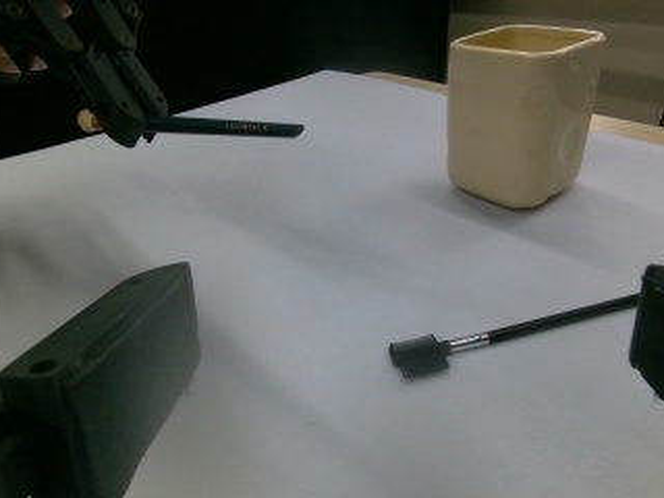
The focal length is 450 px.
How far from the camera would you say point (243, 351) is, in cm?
~24.1 centimeters
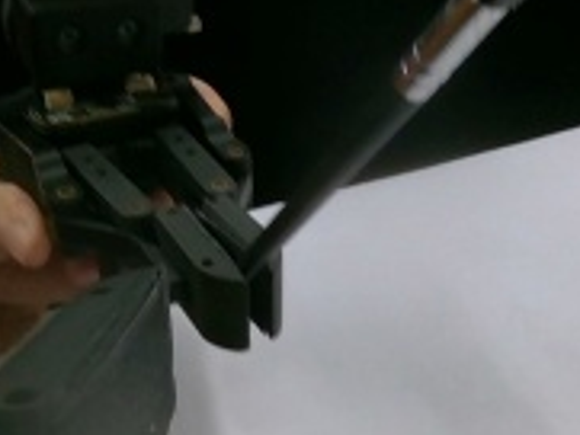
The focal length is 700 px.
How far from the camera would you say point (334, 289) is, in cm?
~41.4 centimeters
